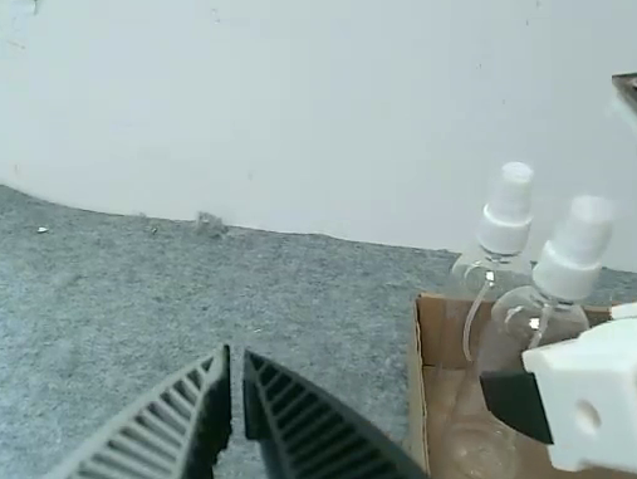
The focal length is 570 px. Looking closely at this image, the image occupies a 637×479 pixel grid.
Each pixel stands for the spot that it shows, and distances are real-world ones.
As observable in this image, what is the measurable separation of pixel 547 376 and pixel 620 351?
2.5 centimetres

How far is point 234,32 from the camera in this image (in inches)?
17.55

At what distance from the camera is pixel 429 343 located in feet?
1.163

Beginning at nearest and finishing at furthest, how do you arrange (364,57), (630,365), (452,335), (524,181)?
(630,365) → (524,181) → (452,335) → (364,57)

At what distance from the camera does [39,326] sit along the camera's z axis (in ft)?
1.273

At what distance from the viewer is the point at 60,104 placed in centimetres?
50.3

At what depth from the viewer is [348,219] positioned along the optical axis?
1.651ft

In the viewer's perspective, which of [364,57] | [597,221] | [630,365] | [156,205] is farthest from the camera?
[156,205]

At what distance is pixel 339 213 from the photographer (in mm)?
502

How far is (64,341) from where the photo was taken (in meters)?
0.375

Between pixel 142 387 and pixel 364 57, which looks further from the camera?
pixel 364 57

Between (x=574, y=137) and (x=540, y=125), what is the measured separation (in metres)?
0.027

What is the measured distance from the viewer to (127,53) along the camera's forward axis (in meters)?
0.469

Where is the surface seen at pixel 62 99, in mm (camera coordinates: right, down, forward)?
(-228, -124, 500)

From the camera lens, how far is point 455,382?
0.350 metres

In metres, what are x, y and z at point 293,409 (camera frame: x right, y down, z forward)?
(-0.005, 0.032, 0.104)

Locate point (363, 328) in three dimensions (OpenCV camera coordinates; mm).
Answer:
(32, 62, 396)

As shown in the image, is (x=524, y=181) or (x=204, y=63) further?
(x=204, y=63)

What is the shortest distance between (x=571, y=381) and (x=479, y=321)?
4.99 inches

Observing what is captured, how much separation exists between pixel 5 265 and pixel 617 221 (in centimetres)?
49.2

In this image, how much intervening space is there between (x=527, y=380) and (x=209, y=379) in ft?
0.399

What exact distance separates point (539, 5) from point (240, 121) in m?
0.236
